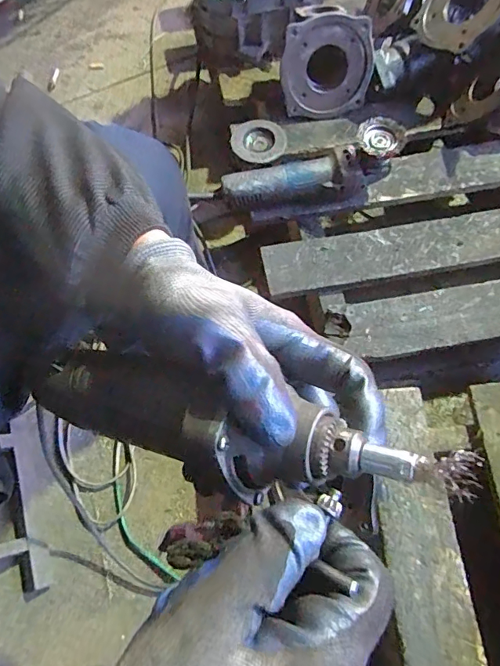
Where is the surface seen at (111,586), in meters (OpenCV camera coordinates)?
(-0.202, 0.371, 0.679)

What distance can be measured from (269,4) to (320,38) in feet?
0.54

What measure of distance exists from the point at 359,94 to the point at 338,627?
0.87 m

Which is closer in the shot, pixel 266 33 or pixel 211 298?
pixel 211 298

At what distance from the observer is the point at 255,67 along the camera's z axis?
910mm

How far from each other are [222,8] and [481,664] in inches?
42.12

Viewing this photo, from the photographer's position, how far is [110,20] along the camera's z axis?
117.7cm

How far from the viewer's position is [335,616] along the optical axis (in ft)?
0.57

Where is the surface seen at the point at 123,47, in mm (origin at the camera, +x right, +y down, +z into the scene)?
(-313, -707, 1150)

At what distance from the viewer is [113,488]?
2.360 feet

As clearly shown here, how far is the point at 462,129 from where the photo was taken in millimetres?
811

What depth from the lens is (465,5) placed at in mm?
735

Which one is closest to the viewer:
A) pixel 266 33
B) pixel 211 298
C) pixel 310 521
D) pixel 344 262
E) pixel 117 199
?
pixel 310 521

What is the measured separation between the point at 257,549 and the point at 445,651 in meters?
0.52

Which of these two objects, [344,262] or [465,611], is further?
[344,262]

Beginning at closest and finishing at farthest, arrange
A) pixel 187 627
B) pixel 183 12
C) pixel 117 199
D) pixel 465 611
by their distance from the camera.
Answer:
pixel 187 627 → pixel 117 199 → pixel 465 611 → pixel 183 12

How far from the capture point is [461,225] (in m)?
0.76

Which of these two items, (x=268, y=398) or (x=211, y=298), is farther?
(x=211, y=298)

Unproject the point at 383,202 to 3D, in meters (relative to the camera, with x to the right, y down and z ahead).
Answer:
(0.228, -0.222, 0.791)

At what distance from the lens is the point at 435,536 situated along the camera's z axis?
1.939 feet

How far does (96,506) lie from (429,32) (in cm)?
92.9

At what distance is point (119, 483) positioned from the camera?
72.2 cm

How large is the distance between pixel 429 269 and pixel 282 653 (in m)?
0.66
